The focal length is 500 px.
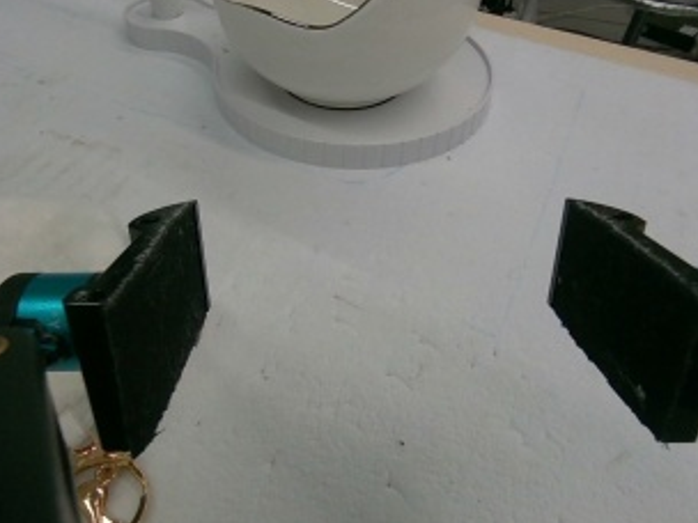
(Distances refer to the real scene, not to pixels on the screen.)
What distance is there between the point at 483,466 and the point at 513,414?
2.3cm

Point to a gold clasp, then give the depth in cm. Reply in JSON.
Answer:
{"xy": [99, 489], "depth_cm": 15.4}

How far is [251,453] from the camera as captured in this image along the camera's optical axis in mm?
163

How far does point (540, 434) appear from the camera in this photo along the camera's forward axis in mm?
171

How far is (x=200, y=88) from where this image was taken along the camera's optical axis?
0.987ft

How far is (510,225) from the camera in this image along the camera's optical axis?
0.236 meters

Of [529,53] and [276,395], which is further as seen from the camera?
[529,53]

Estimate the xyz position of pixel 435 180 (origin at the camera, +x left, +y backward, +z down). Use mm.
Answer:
(-44, -256, -42)

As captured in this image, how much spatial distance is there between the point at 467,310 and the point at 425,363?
0.031m

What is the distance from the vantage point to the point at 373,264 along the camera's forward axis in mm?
218

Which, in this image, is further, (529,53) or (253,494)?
(529,53)

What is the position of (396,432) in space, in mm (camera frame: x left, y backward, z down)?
(-16, -170, 58)

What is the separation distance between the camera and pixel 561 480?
16.1 cm

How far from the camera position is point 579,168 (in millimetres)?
268

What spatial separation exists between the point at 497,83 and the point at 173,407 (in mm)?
271

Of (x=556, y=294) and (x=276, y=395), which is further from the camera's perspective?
(x=276, y=395)

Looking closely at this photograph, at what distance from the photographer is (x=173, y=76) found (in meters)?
0.309

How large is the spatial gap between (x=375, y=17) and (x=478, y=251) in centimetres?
11.0
